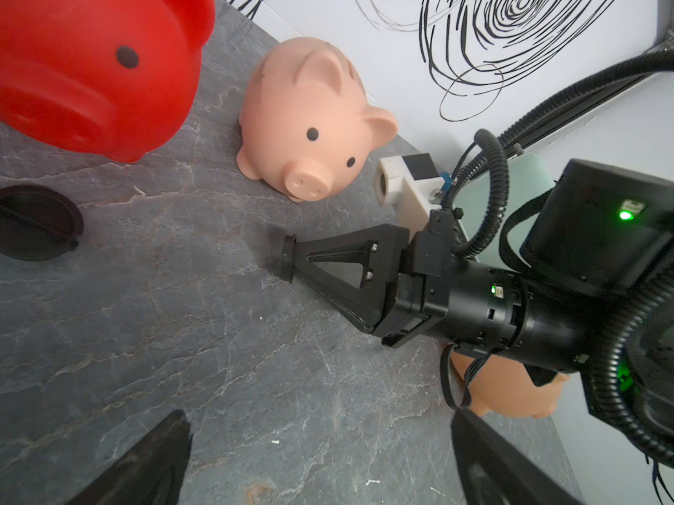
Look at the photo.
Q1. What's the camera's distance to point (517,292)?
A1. approx. 18.7 cm

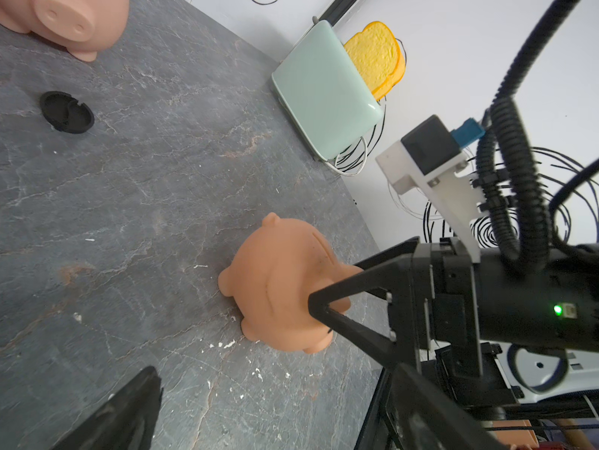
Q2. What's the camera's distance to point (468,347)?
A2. approx. 14.7 cm

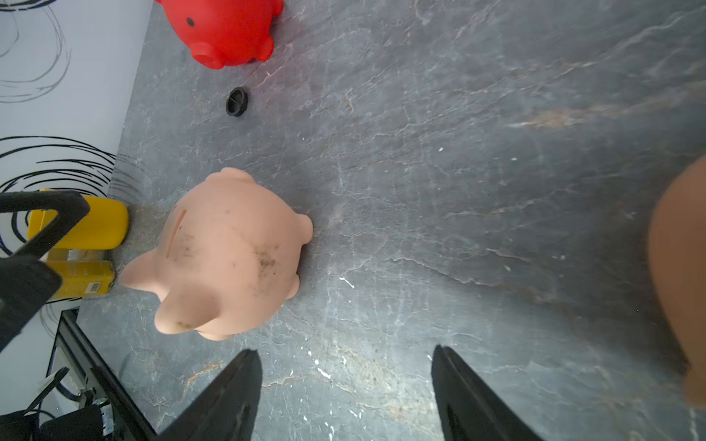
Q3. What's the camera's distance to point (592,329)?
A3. approx. 13.3 cm

